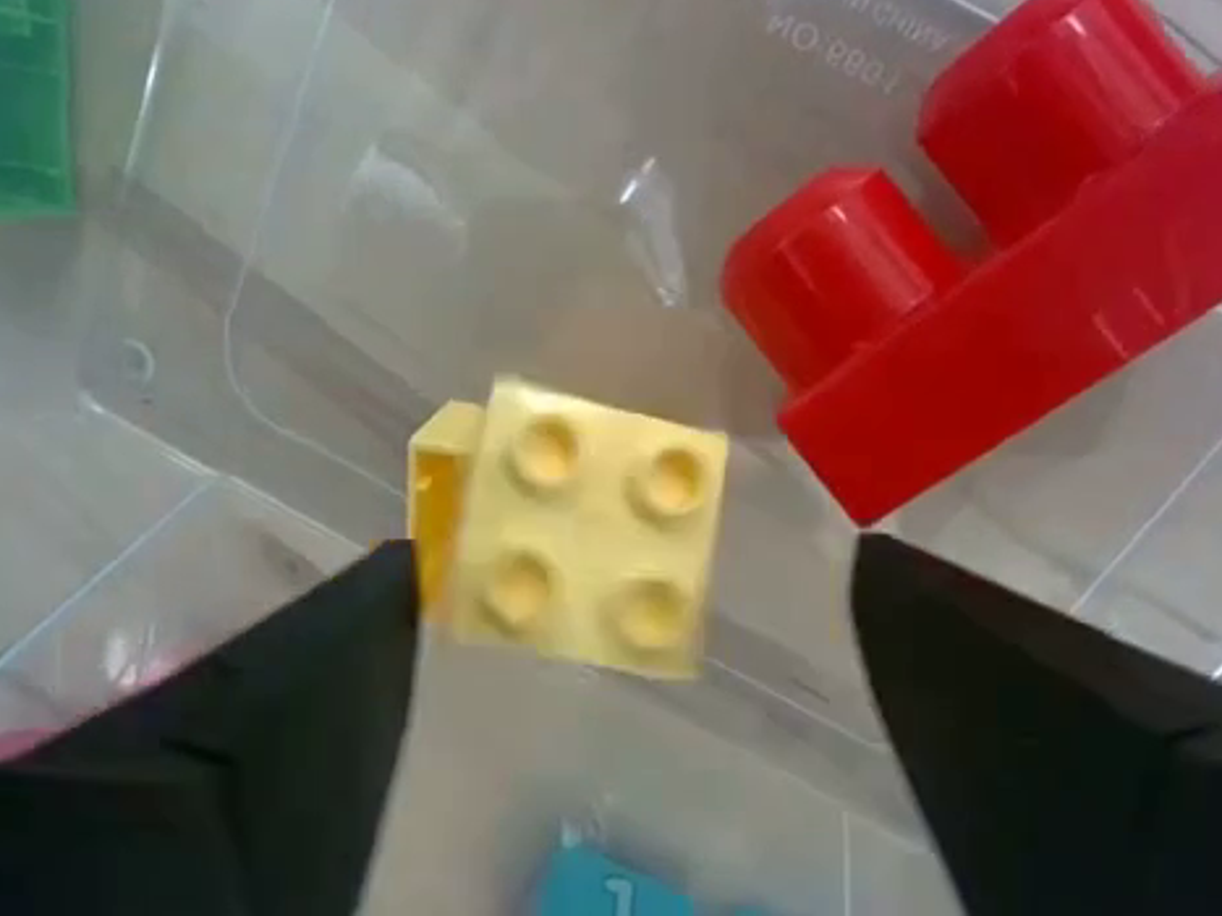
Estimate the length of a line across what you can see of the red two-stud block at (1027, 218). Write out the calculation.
Physical size ≈ 4.2 cm
Endpoints: (937, 79), (1122, 365)
Size in pixels = sqrt((1122 - 937)^2 + (365 - 79)^2) = 341 px
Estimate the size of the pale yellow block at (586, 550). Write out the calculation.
Physical size ≈ 3.0 cm
Endpoints: (567, 657), (613, 410)
Size in pixels = sqrt((613 - 567)^2 + (657 - 410)^2) = 251 px
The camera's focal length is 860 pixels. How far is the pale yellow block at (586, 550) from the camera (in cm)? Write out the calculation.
Distance from the camera = focal length * physical size / size in pixels = 860 * 3.0 / 251 = 10.3 cm
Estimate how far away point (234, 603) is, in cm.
17.1
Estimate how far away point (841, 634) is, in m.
0.153
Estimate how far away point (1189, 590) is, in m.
0.140
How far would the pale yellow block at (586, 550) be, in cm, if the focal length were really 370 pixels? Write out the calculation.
Distance from the camera = focal length * physical size / size in pixels = 370 * 3.0 / 251 = 4.4 cm
